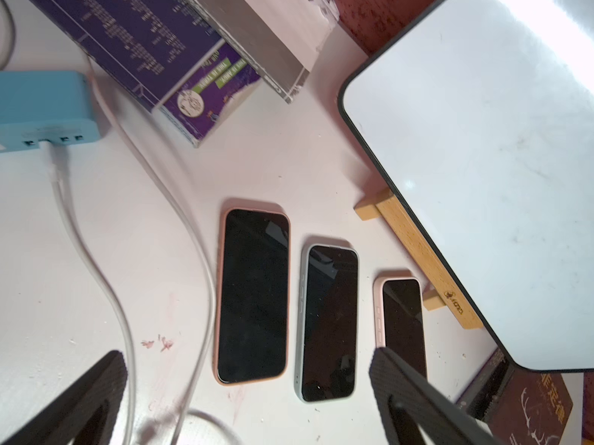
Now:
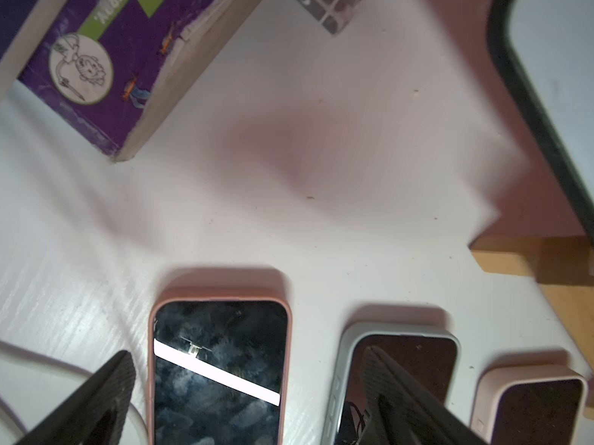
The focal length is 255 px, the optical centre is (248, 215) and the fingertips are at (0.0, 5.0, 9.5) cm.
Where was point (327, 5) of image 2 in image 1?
[287, 93]
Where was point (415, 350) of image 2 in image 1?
[337, 257]
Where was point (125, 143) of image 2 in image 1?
[206, 135]
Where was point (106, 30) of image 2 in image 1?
[202, 90]
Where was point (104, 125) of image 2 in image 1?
[197, 126]
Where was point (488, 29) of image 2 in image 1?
[338, 104]
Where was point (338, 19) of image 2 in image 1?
[291, 98]
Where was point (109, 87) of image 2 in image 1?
[202, 111]
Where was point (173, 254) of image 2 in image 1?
[225, 192]
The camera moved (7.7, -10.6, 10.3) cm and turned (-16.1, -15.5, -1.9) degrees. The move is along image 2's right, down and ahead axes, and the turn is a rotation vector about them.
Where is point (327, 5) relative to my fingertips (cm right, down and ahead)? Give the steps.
Match in image 1: (287, 93)
Lens distortion: small
Corrected for the turn = (287, 93) rotated by (16.1, 15.5, 1.9) degrees = (388, -29)
Shift in x = 388 - 327 = 61 px
Pixels from centre = 388 - 248 = 140 px
Depth = (focal length × move right - pixels from centre × move ahead) / shift = (255 × 7.7 - 140 × 10.3) / 61 = (1963.5 - 1442) / 61 = 521.5 / 61 = 8.5 cm
Right of the camera ≈ 2.7 cm
Down from the camera ≈ -6.6 cm
Offset = (right, down, depth) - fingertips = (2.7, -6.6, 8.5) - (0.0, 5.0, 9.5) = (2.7, -11.6, -1.0) cm
If I closed now, would that point be between the fingertips? no
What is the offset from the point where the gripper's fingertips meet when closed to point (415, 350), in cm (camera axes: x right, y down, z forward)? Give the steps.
Match in image 1: (337, 257)
Lens distortion: small
Corrected for the turn = (337, 257) rotated by (16.1, 15.5, 1.9) degrees = (423, 190)
Shift in y = 190 - 350 = -160 px
Pixels from centre = 190 - 215 = -25 px
Depth = (focal length × move down - pixels from centre × move ahead) / shift = (255 × (-10.6) - (-25) × 10.3) / (-160) = (-2703 - (-257.5)) / (-160) = -2445.5 / (-160) = 15.3 cm
Right of the camera ≈ 10.1 cm
Down from the camera ≈ 7.7 cm
Offset = (right, down, depth) - fingertips = (10.1, 7.7, 15.3) - (0.0, 5.0, 9.5) = (10.1, 2.7, 5.8) cm
If I closed now, would that point be between the fingertips? no
